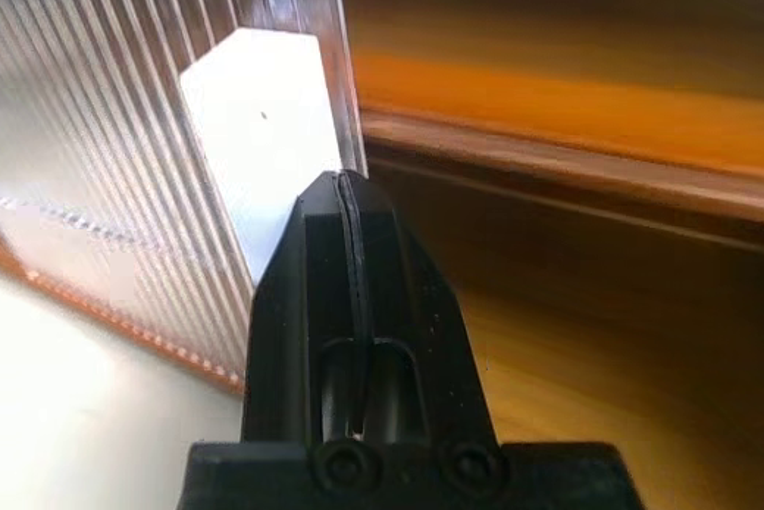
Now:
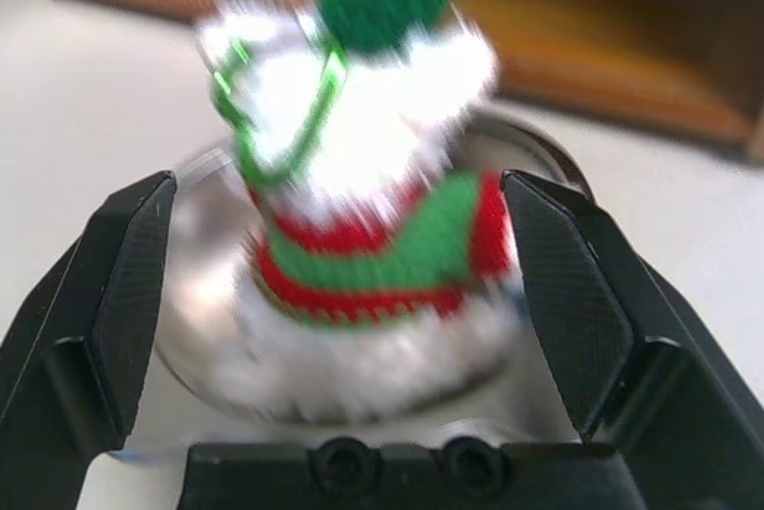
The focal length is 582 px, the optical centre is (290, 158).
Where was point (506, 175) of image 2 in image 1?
out of view
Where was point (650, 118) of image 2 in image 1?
out of view
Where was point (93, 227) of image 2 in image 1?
on the gripper
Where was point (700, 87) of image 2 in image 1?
out of view
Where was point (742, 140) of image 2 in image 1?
out of view
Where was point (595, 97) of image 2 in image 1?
out of view
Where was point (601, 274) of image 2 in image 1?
on the gripper
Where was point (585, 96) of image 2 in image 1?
out of view
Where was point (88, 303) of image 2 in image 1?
on the gripper
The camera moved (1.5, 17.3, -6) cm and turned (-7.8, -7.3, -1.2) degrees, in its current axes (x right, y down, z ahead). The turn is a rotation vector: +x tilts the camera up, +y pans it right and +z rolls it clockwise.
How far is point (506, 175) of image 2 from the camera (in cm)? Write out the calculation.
Same point in image 1: out of view, so can't triangulate
Depth by eye ~ 11.2 cm
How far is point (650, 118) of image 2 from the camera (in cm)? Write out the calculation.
Same point in image 1: out of view, so can't triangulate
Depth by eye ~ 22.5 cm
